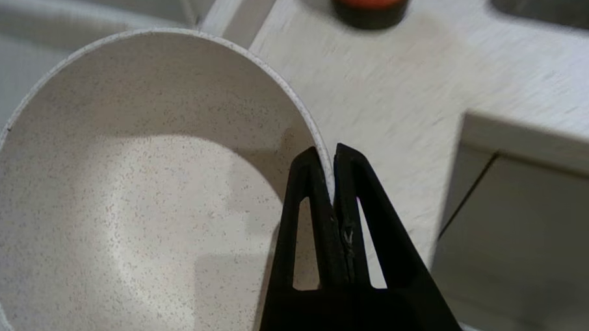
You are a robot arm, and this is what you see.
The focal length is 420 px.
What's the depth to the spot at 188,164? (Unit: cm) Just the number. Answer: 18.3
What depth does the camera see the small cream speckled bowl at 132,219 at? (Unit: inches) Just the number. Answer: 7.1
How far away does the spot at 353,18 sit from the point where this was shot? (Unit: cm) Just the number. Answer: 33.6
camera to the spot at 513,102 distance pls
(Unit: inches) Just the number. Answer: 12.1
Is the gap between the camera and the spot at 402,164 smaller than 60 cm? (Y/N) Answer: Y.
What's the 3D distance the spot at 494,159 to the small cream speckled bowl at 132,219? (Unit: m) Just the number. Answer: 0.314
